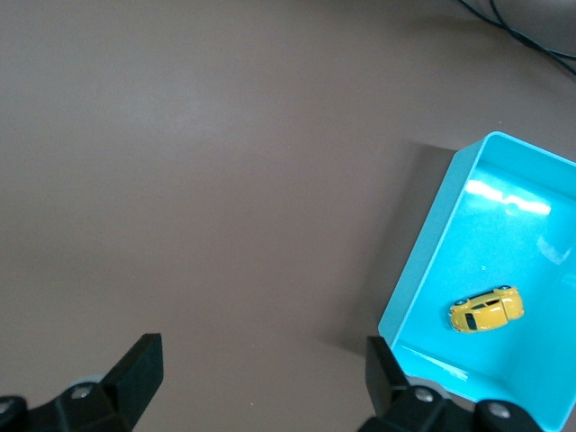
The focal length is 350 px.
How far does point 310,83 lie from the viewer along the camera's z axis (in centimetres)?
52.1

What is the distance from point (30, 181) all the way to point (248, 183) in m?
0.345

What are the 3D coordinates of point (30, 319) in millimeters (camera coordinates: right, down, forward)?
(-419, 165, 555)

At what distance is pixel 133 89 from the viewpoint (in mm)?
529

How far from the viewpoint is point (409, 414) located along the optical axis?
9.5cm

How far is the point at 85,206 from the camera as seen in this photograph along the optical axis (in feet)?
1.777

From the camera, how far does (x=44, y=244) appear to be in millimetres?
547

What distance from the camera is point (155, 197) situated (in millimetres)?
538

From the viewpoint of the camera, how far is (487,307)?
50.0cm

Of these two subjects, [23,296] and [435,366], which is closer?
[435,366]

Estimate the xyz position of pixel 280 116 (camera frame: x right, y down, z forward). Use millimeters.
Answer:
(-15, -152, 525)

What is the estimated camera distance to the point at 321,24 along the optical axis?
0.516 metres

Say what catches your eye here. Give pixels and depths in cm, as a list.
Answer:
- bin (414, 280): 45.8 cm

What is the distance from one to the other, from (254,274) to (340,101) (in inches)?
11.62

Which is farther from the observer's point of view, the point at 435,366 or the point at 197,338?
the point at 197,338

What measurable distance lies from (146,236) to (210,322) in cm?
16.8

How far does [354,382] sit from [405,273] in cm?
19.5
